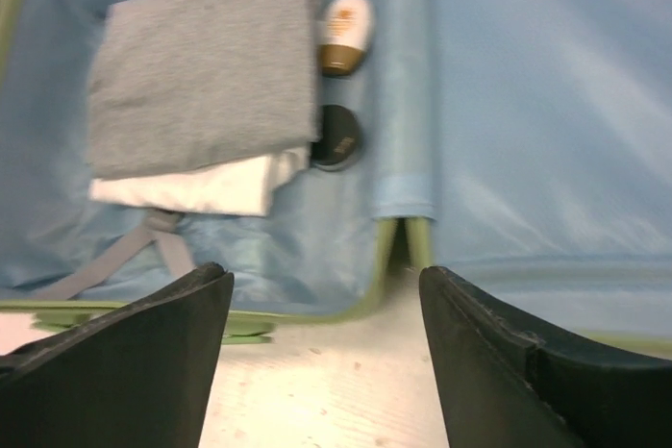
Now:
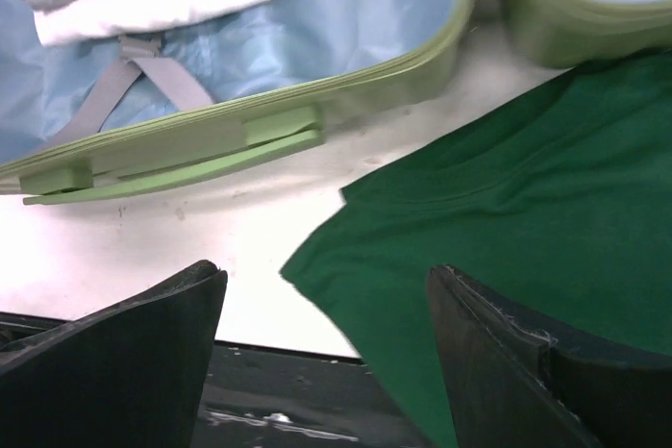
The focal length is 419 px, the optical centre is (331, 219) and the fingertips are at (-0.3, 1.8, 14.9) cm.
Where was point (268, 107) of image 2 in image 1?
[235, 317]
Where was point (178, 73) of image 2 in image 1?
[181, 252]
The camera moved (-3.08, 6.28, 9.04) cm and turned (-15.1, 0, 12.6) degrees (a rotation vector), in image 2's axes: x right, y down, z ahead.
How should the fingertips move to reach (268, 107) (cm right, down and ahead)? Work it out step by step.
Match in image 1: (235, 317)
Lens distortion: small
With the camera's turn undone = (235, 317) rotated by (15.1, 0, -12.6) degrees = (249, 224)
Parallax in y = 224 − 107 = 117 px
Pixels from centre = 224 − 219 = 5 px
Depth = (focal length × move down − pixels from centre × move ahead) ÷ parallax = (419 × 6.28 − 5 × 9.04) ÷ 117 = (2631.32 − 45.2) ÷ 117 = 2586.12 ÷ 117 = 22.1 cm
Right of the camera = (x − centre x) × depth ÷ focal length = (268 − 331) × 22.1 ÷ 419 = -3.3 cm
Down from the camera = (y − centre y) × depth ÷ focal length = (107 − 219) × 22.1 ÷ 419 = -5.9 cm
Offset = (right, down, depth) − fingertips = (-3.3, -5.9, 22.1) − (-0.3, 1.8, 14.9) = (-3.0, -7.7, 7.2) cm
If I closed now, would that point be between the fingertips? no
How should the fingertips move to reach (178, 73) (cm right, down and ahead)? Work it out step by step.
Match in image 1: (181, 252)
Lens distortion: small
With the camera's turn undone = (181, 252) rotated by (15.1, 0, -12.6) degrees = (179, 174)
Parallax in y = 174 − 73 = 101 px
Pixels from centre = 174 − 219 = -45 px
Depth = (focal length × move down − pixels from centre × move ahead) ÷ parallax = (419 × 6.28 − (-45) × 9.04) ÷ 101 = (2631.32 − (-406.8)) ÷ 101 = 3038.12 ÷ 101 = 30.1 cm
Right of the camera ≈ -11.1 cm
Down from the camera ≈ -10.6 cm
Offset = (right, down, depth) − fingertips = (-11.1, -10.6, 30.1) − (-0.3, 1.8, 14.9) = (-10.8, -12.4, 15.2) cm
If I closed now, would that point be between the fingertips? no
